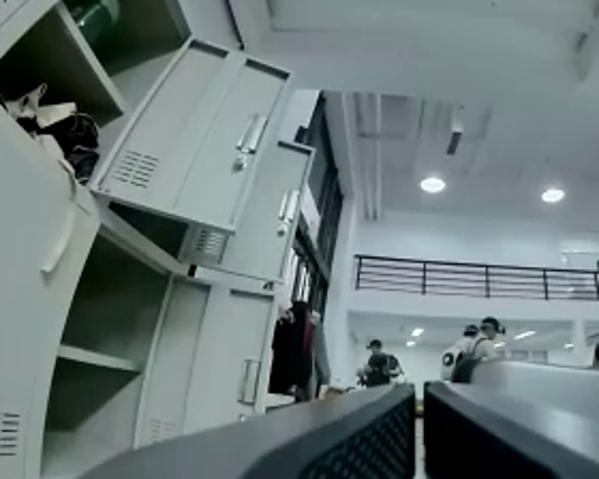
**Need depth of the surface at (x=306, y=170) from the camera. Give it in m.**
approx. 0.955 meters

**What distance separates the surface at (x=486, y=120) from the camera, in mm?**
approx. 4070 millimeters

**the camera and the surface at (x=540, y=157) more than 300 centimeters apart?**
yep

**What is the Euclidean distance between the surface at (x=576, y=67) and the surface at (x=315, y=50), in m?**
approx. 1.472 meters

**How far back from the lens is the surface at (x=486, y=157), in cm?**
approx. 470.7 centimeters

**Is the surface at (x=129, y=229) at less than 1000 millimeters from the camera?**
yep

